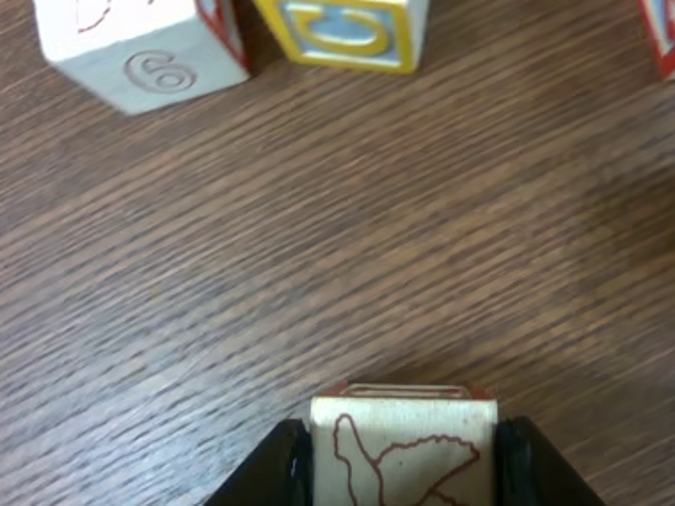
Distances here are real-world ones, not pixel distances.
> Please determine how far apart the spot at (9, 68) and the spot at (299, 260) are.
About 8.8 centimetres.
> Quick one: depth of the spot at (359, 503)?
About 8.4 centimetres.
> What's the depth to the spot at (462, 327)?
About 11.8 centimetres.
